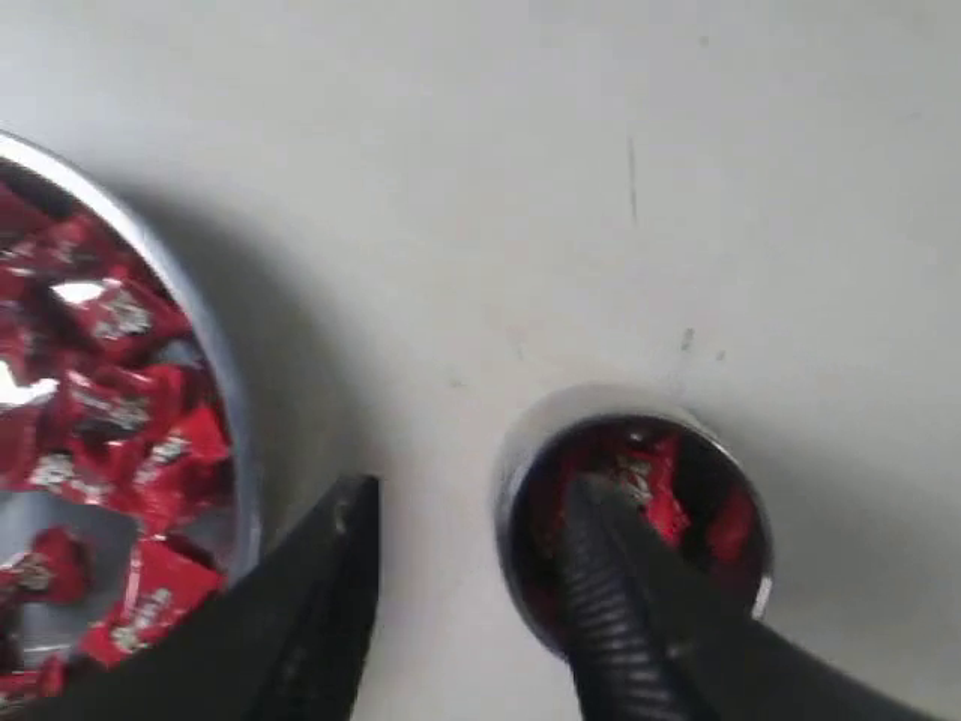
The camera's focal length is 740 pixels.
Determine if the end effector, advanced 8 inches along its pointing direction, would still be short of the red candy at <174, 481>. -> No.
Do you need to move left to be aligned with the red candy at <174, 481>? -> Yes.
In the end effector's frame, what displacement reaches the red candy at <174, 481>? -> 3.8 inches to the left, 2.3 inches down and 4.3 inches forward.
